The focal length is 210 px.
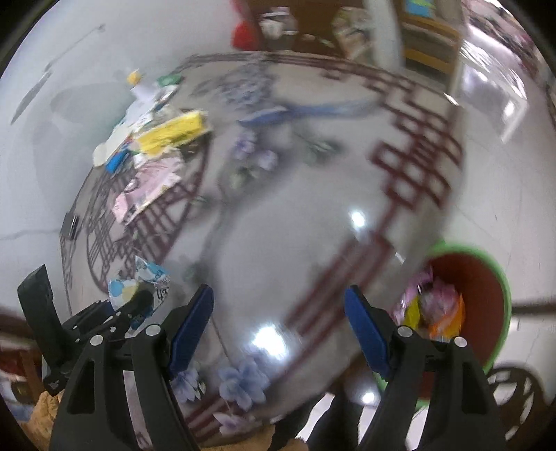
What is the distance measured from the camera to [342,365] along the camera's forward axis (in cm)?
17.3

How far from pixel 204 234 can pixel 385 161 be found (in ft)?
0.787

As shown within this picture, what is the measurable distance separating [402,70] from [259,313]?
0.447 meters

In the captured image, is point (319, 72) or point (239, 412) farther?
point (319, 72)

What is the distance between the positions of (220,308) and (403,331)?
0.659 ft

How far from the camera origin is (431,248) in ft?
0.594

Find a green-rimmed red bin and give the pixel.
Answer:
(483, 298)

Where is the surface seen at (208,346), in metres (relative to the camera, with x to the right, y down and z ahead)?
(-0.081, 0.131, 0.217)

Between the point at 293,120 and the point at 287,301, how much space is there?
0.241 metres

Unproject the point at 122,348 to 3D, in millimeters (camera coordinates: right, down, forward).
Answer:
(-64, 47, 62)

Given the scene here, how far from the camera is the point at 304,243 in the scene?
0.718ft

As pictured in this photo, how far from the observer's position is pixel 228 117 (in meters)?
0.325

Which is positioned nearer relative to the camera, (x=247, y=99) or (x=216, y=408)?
(x=216, y=408)

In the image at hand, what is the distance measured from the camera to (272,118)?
0.950 ft

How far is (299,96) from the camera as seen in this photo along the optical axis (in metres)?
0.289

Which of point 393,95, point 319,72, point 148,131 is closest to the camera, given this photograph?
point 393,95

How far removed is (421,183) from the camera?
195 millimetres

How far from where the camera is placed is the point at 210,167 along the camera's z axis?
0.297m
